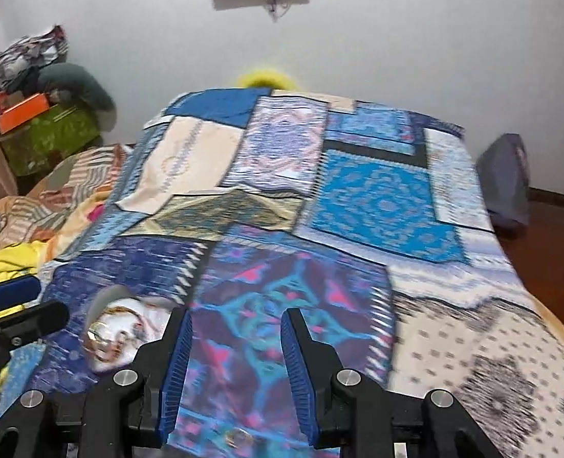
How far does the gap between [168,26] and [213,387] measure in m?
1.530

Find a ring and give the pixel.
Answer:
[239,437]

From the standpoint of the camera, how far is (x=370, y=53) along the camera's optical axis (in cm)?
117.3

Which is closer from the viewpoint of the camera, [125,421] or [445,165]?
[125,421]

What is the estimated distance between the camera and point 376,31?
43.41 inches

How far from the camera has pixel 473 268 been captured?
386mm

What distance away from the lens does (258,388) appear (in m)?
0.241

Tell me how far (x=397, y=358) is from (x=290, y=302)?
114mm

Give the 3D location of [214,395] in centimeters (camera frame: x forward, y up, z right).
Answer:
(23.6, -14.1, -5.3)

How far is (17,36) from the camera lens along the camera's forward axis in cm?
119.1

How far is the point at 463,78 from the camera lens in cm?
113.3

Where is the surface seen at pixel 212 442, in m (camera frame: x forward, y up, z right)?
(0.206, -0.171, -0.049)

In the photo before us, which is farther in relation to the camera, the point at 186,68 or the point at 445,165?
the point at 186,68

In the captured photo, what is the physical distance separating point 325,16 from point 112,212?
3.847 ft

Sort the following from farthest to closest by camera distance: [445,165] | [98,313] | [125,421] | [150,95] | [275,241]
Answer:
[150,95] > [445,165] > [275,241] > [98,313] > [125,421]

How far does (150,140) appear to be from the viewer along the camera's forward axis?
0.629m

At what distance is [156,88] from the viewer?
1.428m

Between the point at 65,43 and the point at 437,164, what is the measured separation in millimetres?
1884

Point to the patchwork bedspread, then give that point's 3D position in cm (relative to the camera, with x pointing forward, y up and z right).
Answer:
(370, 208), at (52.2, 3.4, 15.1)
